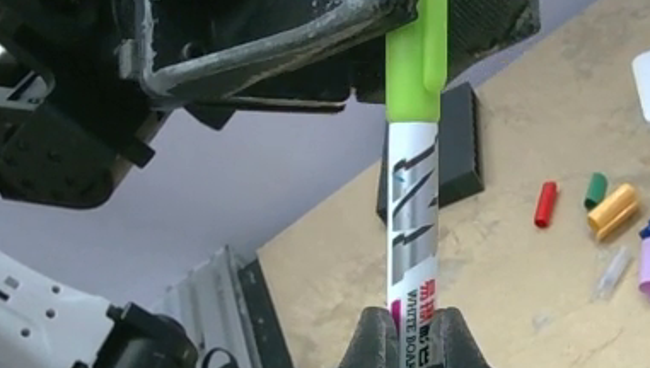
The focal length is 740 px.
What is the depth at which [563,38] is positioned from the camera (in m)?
0.761

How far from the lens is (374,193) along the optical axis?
75.6cm

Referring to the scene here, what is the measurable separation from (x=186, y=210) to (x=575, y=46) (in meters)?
0.441

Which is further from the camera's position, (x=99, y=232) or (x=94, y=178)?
(x=99, y=232)

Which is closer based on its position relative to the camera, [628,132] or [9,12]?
[9,12]

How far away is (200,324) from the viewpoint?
0.749 metres

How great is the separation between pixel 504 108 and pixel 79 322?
436mm

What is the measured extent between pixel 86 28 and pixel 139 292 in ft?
1.897

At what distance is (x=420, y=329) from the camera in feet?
0.383

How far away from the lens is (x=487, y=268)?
57.1cm

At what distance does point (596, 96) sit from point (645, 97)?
0.274 ft

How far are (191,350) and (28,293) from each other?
0.113m

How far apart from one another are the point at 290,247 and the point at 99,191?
1.442ft

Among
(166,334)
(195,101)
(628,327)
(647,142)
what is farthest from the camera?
(647,142)

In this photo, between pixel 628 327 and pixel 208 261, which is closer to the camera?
pixel 628 327

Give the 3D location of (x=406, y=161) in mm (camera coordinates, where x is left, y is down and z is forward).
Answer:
(-16, -4, 142)

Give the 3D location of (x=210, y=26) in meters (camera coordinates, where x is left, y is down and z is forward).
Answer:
(0.028, -0.040, 0.191)

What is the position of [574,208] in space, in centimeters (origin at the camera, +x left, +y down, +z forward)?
(-19.6, 1.9, 56.1)

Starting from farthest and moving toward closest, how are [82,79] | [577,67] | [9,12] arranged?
[577,67], [82,79], [9,12]

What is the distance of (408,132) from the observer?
0.466ft

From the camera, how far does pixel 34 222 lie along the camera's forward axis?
0.779m

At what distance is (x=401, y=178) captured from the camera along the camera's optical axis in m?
0.143

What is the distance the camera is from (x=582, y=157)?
60.0 centimetres
